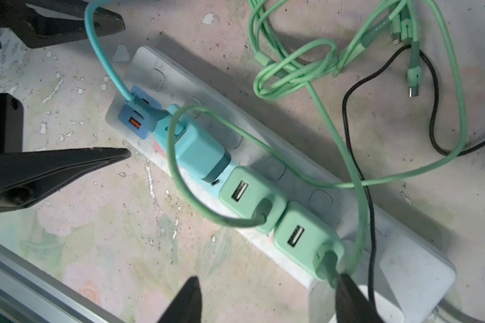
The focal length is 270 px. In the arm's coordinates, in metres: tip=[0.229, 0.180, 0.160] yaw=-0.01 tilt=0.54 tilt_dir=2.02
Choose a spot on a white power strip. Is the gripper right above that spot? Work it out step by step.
White power strip: at (414, 280)
Spot straight below the gripper: (292, 226)
Gap right in the image: about 0.079 m
Gap up in the image: about -0.044 m
Image right, in the arm's axes = (cos(yaw), sin(yaw)) = (cos(-0.01), sin(-0.01)) = (1.000, -0.010)
Image up, in the arm's axes = (-sin(yaw), cos(yaw)) = (0.010, 1.000)
Move = gap right * image right + gap up * image up = 0.079 * (1.000, -0.010) + (-0.044) * (0.010, 1.000) = (0.079, -0.045) m
Goal = tip + move = (0.229, 0.180) + (0.079, -0.045) = (0.308, 0.135) m
Distance to move = sqrt(0.079^2 + (-0.045)^2) = 0.091 m
Lined up (within 0.02 m)? 0.091 >= 0.02, so no
